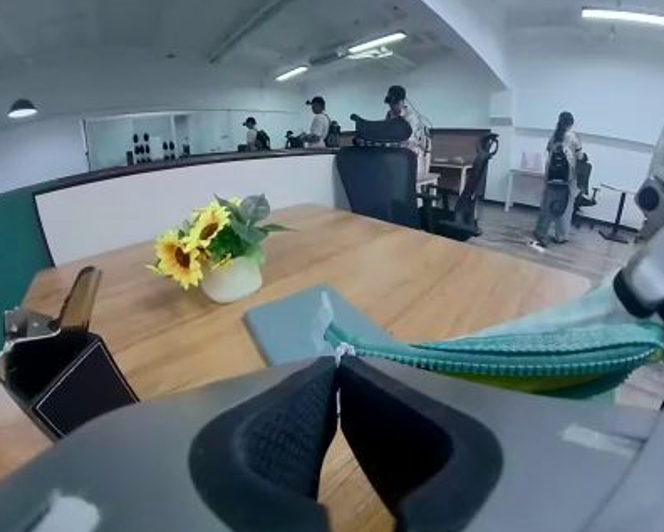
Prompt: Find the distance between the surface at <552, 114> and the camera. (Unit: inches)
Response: 108.4 inches, roughly.

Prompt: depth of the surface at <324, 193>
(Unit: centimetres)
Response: The surface at <324, 193> sits about 111.0 centimetres away.

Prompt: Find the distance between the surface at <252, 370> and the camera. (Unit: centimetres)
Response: The depth is 30.1 centimetres.

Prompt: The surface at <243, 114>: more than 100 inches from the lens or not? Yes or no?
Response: Yes.

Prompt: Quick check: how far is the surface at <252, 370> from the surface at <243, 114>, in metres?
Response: 6.509 metres or so.

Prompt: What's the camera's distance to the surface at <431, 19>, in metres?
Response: The surface at <431, 19> sits about 1.609 metres away.

